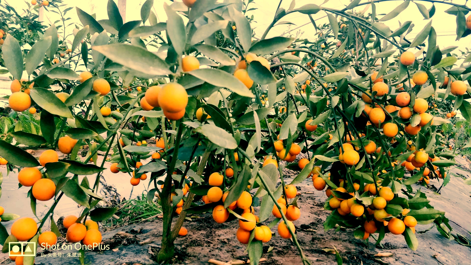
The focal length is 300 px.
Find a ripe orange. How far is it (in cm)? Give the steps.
Pixel: (173, 97)
Opposite edges: (168, 83), (177, 112)
Size in pixels = √((177 - 168)² + (112 - 83)²) = 30 px
Actual size ≈ 3.5 cm
Distance from the camera = focal length · actual size / size in pixels = 300 · 3.5 / 30 = 35.0 cm
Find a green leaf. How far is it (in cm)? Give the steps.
Pixel: (134, 58)
Opposite edges: (94, 46), (171, 72)
Size in pixels = √((171 - 94)² + (72 - 46)²) = 81 px
Actual size ≈ 9.1 cm
Distance from the camera = focal length · actual size / size in pixels = 300 · 9.1 / 81 = 33.7 cm
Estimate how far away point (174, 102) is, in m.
0.341
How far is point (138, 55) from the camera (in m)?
0.339
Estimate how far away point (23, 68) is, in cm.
47.4
